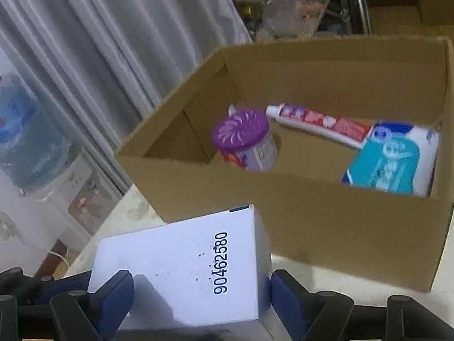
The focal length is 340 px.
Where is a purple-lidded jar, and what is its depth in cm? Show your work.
Pixel: (243, 139)
Endpoints: (219, 151), (271, 135)
Size in pixels = √((271 − 219)² + (151 − 135)²) = 54 px
Real size ≈ 5.8 cm
Distance from the camera = focal length × real size / size in pixels = 340 × 5.8 / 54 = 36.5 cm
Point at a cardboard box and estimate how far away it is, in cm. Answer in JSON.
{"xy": [375, 235], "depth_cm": 20.3}
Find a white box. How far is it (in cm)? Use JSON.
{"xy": [200, 273], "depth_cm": 13.1}
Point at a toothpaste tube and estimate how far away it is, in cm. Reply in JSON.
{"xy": [345, 131], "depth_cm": 35.0}
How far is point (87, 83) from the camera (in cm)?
71.0
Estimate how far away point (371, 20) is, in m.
1.582
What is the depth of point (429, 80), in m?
0.280
